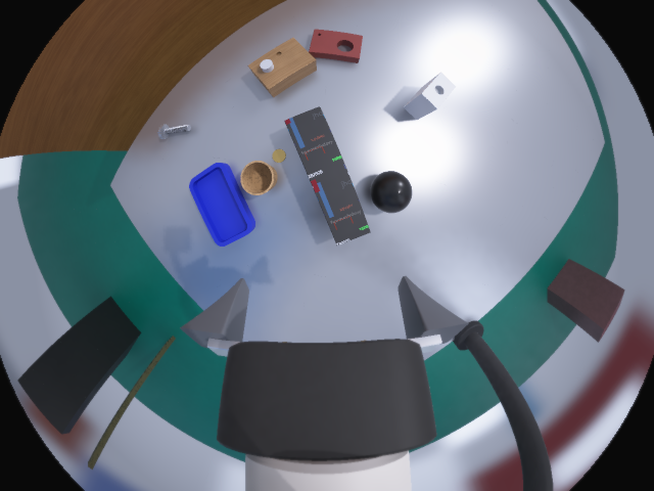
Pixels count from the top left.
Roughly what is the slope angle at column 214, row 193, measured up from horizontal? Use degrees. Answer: 0
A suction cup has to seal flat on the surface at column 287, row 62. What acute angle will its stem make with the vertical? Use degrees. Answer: 0
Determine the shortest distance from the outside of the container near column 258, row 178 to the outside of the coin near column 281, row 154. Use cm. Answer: 1.0
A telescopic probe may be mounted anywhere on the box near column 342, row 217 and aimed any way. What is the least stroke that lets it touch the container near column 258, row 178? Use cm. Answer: 4.4
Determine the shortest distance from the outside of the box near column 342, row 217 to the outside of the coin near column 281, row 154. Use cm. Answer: 2.1
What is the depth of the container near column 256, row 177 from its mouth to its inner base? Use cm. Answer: 4.0
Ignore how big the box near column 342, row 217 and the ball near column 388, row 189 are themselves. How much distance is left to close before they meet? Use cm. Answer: 2.2
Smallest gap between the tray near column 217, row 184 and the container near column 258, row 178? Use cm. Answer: 2.2
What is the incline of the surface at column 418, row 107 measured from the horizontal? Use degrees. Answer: 90
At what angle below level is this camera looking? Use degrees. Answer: 72
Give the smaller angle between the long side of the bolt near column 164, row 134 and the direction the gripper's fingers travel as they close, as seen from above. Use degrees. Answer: 6
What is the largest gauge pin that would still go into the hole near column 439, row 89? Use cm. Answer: 1.6
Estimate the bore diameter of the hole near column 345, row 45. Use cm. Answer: 2.8
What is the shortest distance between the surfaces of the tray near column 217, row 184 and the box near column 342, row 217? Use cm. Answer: 11.6
